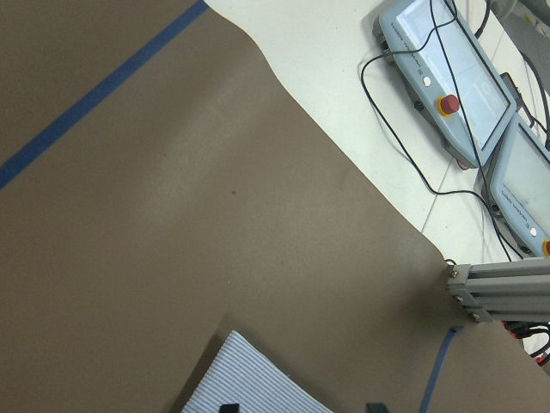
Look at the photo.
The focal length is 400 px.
Query: Which has the larger distance to the camera, pixel (228, 37) or pixel (430, 332)? Answer in a sentence.
Result: For pixel (228, 37) versus pixel (430, 332), the deeper object is pixel (430, 332).
Query: Which has the larger distance to the camera, pixel (382, 335) or pixel (277, 21)? Answer in a sentence.
Result: For pixel (382, 335) versus pixel (277, 21), the deeper object is pixel (277, 21).
Query: Which has the larger distance to the camera, pixel (313, 61) or pixel (93, 345)? Answer in a sentence.
Result: For pixel (313, 61) versus pixel (93, 345), the deeper object is pixel (313, 61).
Query: Depth estimate for pixel (332, 112), please. Answer in a sentence.
Result: The image puts pixel (332, 112) at a depth of 55.3 cm.
Query: Estimate, in the real 3D scene, the distance from pixel (313, 61) to pixel (382, 335). Answer in a sentence.
Result: From pixel (313, 61) to pixel (382, 335) it is 37.1 cm.
